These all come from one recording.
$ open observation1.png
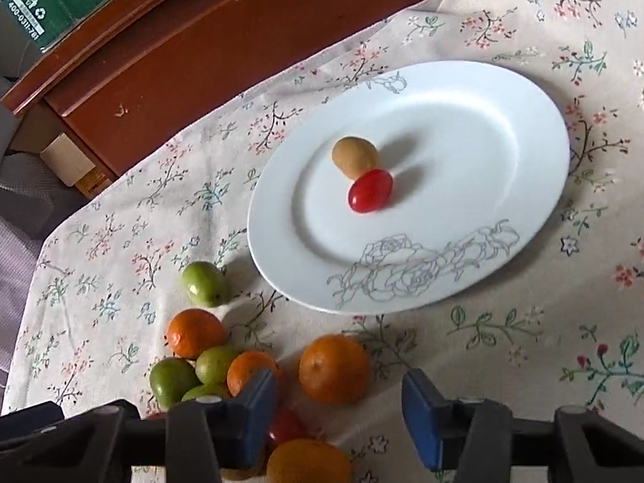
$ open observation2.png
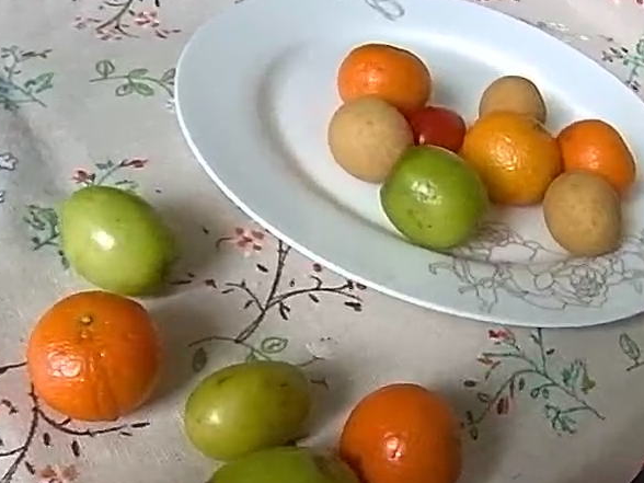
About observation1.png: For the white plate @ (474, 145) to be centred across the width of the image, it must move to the left.
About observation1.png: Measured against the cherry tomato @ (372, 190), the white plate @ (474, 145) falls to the right in the image.
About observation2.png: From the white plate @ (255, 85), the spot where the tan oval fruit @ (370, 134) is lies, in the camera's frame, 0.036 metres right, 0.028 metres down and 0.040 metres back.
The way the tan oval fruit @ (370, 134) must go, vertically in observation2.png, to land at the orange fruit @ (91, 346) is down.
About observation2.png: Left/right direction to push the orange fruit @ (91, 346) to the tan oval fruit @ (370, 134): right.
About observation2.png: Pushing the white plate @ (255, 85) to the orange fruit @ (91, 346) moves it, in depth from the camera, closer
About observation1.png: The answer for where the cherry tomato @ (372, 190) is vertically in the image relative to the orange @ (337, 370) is up.
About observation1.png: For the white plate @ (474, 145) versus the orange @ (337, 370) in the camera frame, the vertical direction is up.
